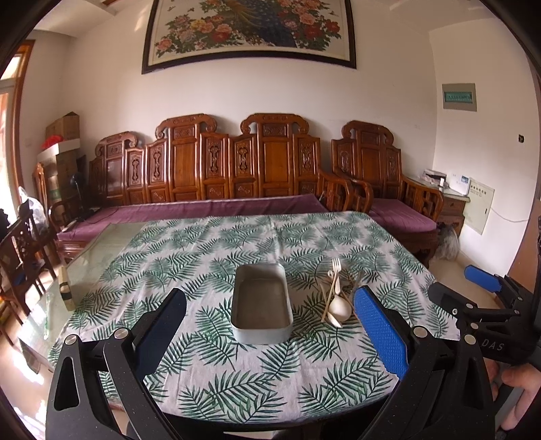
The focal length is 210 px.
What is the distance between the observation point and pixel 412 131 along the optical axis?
59.56 inches

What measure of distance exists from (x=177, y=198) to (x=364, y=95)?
70.61 inches

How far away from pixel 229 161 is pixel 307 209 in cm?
68.9

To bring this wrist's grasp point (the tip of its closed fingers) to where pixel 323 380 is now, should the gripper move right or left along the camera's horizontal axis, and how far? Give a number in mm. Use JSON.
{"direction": "right", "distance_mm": 96}

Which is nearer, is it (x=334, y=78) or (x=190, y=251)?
(x=190, y=251)

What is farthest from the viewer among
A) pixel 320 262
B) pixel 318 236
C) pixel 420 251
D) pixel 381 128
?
pixel 381 128

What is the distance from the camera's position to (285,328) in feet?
1.165

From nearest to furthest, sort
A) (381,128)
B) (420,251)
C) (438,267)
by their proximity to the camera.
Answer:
1. (420,251)
2. (438,267)
3. (381,128)

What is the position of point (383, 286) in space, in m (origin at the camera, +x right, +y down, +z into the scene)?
(0.324, 0.160, 0.517)

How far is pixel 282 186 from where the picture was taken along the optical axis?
156.0 cm

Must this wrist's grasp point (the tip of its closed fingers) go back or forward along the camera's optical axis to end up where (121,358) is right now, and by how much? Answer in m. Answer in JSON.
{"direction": "back", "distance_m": 0.079}

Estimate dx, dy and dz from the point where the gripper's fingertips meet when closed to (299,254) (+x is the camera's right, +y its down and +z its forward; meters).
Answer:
(0.096, 0.043, 0.541)

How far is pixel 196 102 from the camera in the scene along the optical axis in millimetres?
1336

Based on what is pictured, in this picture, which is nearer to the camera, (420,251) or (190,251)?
(190,251)

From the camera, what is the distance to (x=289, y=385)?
0.291 metres

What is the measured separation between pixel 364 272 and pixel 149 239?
796 mm

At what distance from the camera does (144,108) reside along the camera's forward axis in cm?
128.6

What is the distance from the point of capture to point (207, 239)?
76.0 cm

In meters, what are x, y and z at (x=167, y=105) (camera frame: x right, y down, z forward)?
(-0.834, -1.011, 1.311)

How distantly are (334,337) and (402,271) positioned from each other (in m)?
0.363

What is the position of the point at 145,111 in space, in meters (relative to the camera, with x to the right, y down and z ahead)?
(-1.040, -0.994, 1.301)

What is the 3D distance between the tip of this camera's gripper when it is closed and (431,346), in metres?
0.100

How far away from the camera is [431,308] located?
0.413 m

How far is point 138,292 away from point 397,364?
0.603m

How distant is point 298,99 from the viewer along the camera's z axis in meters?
1.392

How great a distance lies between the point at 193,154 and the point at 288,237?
44.01 inches
